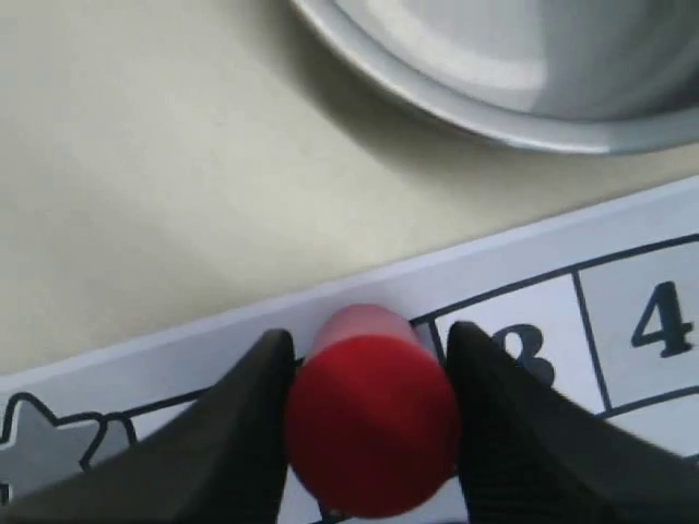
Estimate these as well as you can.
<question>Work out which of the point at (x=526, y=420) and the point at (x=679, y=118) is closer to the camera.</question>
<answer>the point at (x=526, y=420)</answer>
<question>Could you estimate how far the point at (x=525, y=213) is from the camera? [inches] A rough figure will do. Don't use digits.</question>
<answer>seven inches</answer>
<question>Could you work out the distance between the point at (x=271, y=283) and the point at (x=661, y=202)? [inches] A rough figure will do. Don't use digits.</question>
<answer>five inches</answer>
